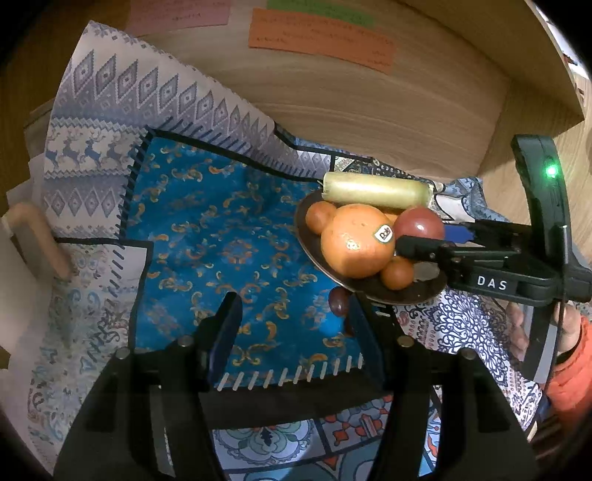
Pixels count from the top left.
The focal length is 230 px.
How far does the camera sit from pixel (158, 357) (inches)? 2.6 inches
I want to know how far pixel (304, 169) is from pixel (249, 47). Measure in inches. 7.5 inches
From the camera, how far is pixel (189, 90) (inches)? 5.1 inches
checking depth order, pixel (205, 399) or pixel (448, 189) nearer the camera? pixel (205, 399)
the depth at pixel (304, 169) (inches)? 12.3 inches
nearer the camera? pixel (211, 101) or pixel (249, 47) pixel (211, 101)
what is distance between pixel (189, 90) and pixel (205, 399)
Measure in inches. 8.4 inches
